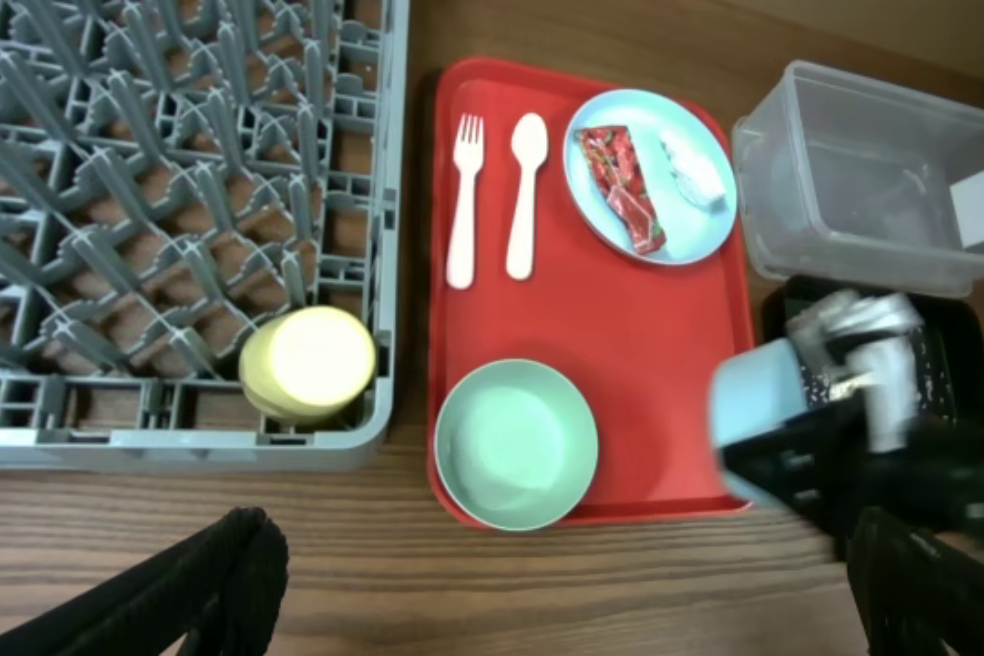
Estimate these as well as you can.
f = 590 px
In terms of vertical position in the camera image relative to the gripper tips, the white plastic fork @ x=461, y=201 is further up.
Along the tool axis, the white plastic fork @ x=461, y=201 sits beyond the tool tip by 419 millimetres.
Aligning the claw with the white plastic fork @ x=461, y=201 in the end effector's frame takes 89 millimetres to the left and 49 millimetres down.
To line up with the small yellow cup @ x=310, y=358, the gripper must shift left.
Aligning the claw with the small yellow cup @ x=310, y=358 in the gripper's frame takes 143 millimetres to the left and 87 millimetres down.
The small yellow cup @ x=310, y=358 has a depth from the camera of 329 millimetres.
